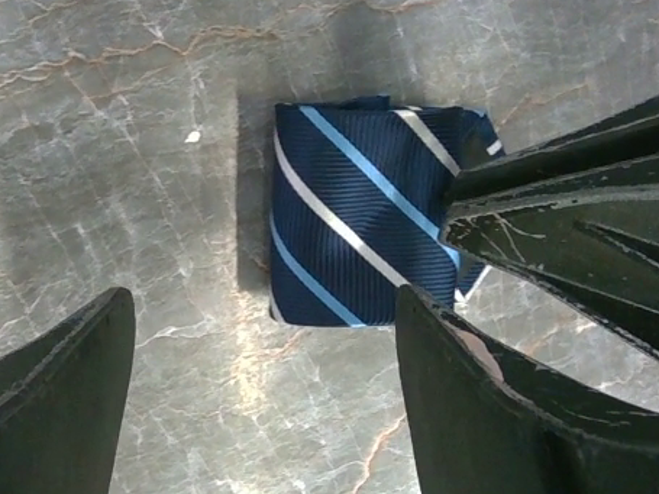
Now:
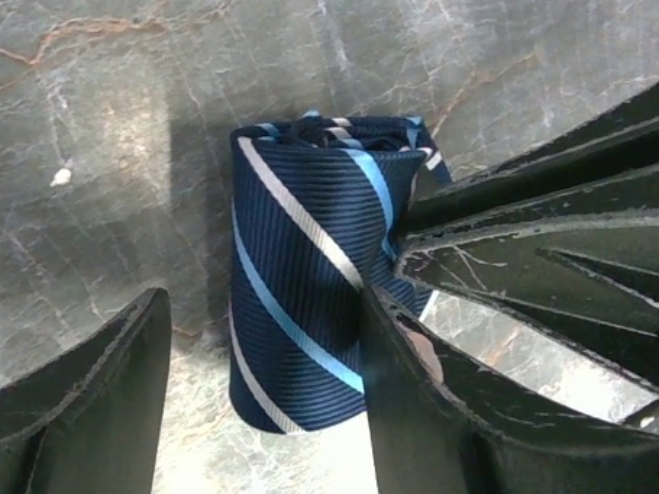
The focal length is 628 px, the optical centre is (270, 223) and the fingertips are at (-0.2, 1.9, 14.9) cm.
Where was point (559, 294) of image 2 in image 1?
[596, 272]
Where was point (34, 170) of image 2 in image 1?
[175, 129]
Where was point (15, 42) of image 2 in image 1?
[174, 38]
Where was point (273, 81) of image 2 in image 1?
[355, 84]
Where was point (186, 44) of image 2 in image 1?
[292, 50]
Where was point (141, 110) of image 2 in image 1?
[255, 95]
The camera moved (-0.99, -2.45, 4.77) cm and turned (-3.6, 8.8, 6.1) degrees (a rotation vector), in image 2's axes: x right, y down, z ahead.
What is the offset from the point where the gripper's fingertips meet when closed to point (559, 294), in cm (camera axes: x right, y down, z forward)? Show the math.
In image 1: (596, 272)
Lens distortion: small
Corrected for the turn = (596, 272) rotated by (3.6, -8.8, -6.1) degrees = (483, 203)
Parallax in y = 203 - 294 = -91 px
Pixels from centre = 203 - 223 = -20 px
Depth = (focal length * move down - pixels from centre * move ahead) / parallax = (628 * (-2.45) - (-20) * 4.77) / (-91) = (-1538.6 - (-95.4)) / (-91) = -1443.2 / (-91) = 15.9 cm
Right of the camera = (x - centre x) * depth / focal length = (559 - 270) * 15.9 / 628 = 7.3 cm
Down from the camera = (y - centre y) * depth / focal length = (294 - 223) * 15.9 / 628 = 1.8 cm
From the fingertips = (right, down, depth) - fingertips = (7.3, 1.8, 15.9) - (-0.2, 1.9, 14.9) = (7.5, -0.1, 1.0) cm
Between the fingers? no
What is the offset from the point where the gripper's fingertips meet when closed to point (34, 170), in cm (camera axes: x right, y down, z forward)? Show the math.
In image 1: (175, 129)
Lens distortion: small
Corrected for the turn = (175, 129) rotated by (3.6, -8.8, -6.1) degrees = (59, 100)
Parallax in y = 100 - 170 = -70 px
Pixels from centre = 100 - 223 = -123 px
Depth = (focal length * move down - pixels from centre * move ahead) / parallax = (628 * (-2.45) - (-123) * 4.77) / (-70) = (-1538.6 - (-586.71)) / (-70) = -951.89 / (-70) = 13.6 cm
Right of the camera = (x - centre x) * depth / focal length = (34 - 270) * 13.6 / 628 = -5.1 cm
Down from the camera = (y - centre y) * depth / focal length = (170 - 223) * 13.6 / 628 = -1.1 cm
From the fingertips = (right, down, depth) - fingertips = (-5.1, -1.1, 13.6) - (-0.2, 1.9, 14.9) = (-4.9, -3.0, -1.3) cm
Between the fingers? no
